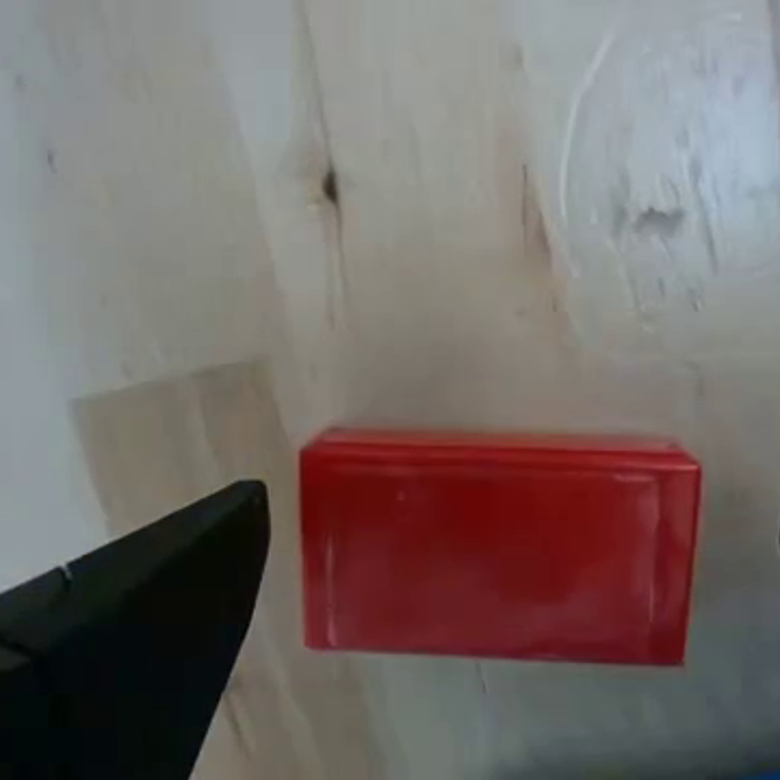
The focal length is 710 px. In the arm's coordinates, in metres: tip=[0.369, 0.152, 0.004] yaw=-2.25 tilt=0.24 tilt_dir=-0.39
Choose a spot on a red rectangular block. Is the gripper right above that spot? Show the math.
Red rectangular block: pixel (499, 540)
Where the gripper would land: (533, 512)
Offset right in the picture ≈ -0.006 m
Offset up in the picture ≈ -0.005 m
Picture right, in the arm's axes = (cos(yaw), sin(yaw)) = (cos(-2.25), sin(-2.25)) = (-0.628, -0.778)
Picture up, in the arm's axes = (-sin(yaw), cos(yaw)) = (0.778, -0.628)
Move = offset right × picture right + offset up × picture up = -0.006 × (-0.628, -0.778) + (-0.005) × (0.778, -0.628) = (0.000, 0.008) m
Target = tip + move = (0.369, 0.152) + (0.000, 0.008) = (0.369, 0.160) m
Distance to move = √(0.000² + 0.008²) = 0.008 m
Lined up (within 0.02 m)? 0.008 < 0.02, so yes
